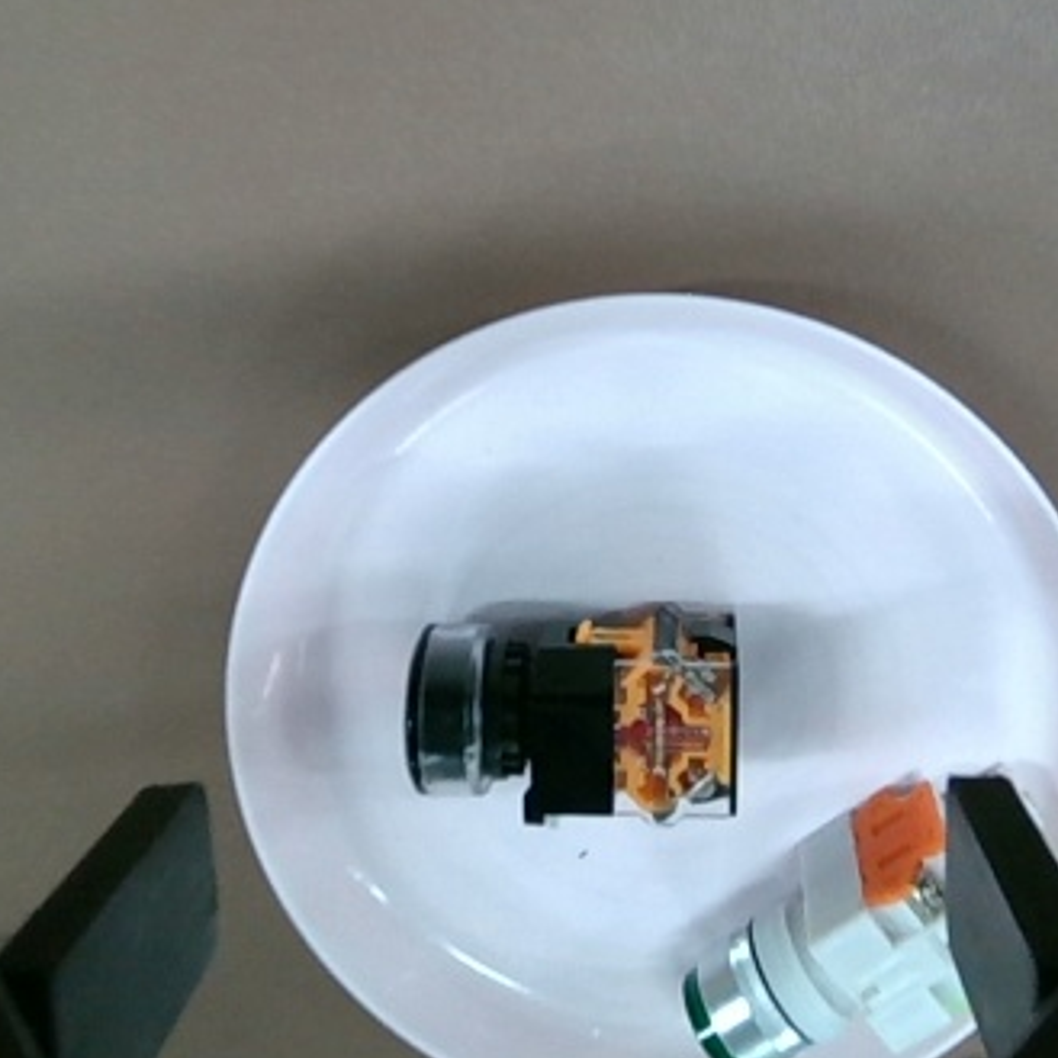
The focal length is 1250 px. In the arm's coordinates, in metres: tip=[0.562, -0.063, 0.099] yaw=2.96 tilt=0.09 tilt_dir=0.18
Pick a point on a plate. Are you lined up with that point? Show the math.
Plate: at (622, 448)
Going straight down, the gripper lands at: (646, 555)
Offset right in the image ≈ -0.004 m
Offset up in the image ≈ 0.024 m
Image right, in the arm's axes = (cos(yaw), sin(yaw)) = (cos(2.96), sin(2.96)) = (-0.984, 0.181)
Image up, in the arm's axes = (-sin(yaw), cos(yaw)) = (-0.181, -0.984)
Move = offset right * image right + offset up * image up = -0.004 * (-0.984, 0.181) + 0.024 * (-0.181, -0.984) = (0.000, -0.024) m
New position = tip + move = (0.562, -0.063) + (0.000, -0.024) = (0.562, -0.087) m
Length of the move = sqrt(0.000^2 + (-0.024)^2) = 0.024 m
Lined up (within 0.02 m)? 0.024 >= 0.02, so no
